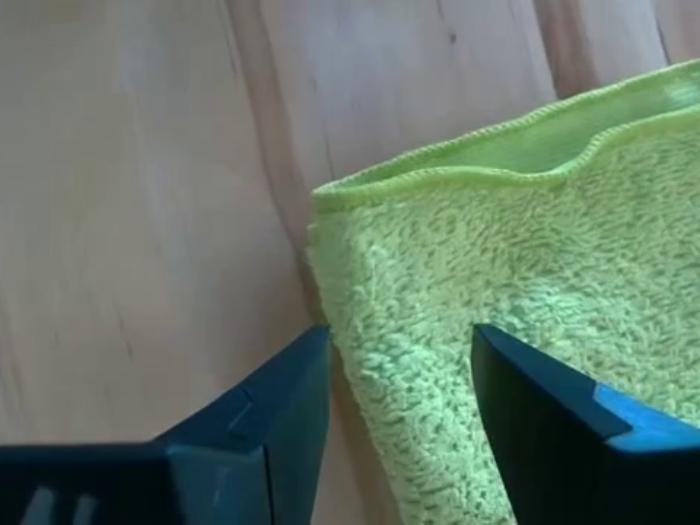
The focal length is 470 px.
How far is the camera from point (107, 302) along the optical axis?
132mm

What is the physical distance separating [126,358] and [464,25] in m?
0.145

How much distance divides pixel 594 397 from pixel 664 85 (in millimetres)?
130

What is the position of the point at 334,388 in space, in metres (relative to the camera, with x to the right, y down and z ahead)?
(-0.004, 0.037, 0.139)

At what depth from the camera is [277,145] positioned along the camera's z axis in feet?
0.464

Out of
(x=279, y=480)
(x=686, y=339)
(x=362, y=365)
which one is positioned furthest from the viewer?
(x=686, y=339)

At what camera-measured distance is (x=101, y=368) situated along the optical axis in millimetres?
131

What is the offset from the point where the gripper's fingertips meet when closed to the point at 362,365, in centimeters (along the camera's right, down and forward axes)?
(-0.9, 0.7, 1.2)

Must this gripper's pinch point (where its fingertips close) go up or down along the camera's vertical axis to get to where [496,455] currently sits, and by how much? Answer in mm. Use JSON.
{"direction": "down", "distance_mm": 19}

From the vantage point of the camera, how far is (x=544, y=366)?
8.1 centimetres

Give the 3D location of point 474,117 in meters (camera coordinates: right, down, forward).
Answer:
(0.040, -0.046, 0.151)

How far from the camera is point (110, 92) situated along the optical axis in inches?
5.35

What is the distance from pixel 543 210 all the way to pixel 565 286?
0.077 feet

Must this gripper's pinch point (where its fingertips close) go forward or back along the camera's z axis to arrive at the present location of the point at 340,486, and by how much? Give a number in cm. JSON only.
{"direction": "forward", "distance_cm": 2.9}

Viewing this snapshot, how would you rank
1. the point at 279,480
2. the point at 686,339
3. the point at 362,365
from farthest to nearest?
1. the point at 686,339
2. the point at 362,365
3. the point at 279,480

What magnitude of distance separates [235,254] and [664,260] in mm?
130

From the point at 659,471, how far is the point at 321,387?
55 mm

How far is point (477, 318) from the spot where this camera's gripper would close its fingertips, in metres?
0.033

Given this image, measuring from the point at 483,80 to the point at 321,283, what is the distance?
8.5 cm

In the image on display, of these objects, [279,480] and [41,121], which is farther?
[41,121]

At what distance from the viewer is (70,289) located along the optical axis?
13.1cm

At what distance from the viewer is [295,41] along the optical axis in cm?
14.4

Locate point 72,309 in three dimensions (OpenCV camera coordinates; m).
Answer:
(-0.077, 0.013, 0.131)

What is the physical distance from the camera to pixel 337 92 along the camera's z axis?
5.71 inches

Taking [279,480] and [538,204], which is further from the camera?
[538,204]

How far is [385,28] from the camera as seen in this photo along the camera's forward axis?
149 mm
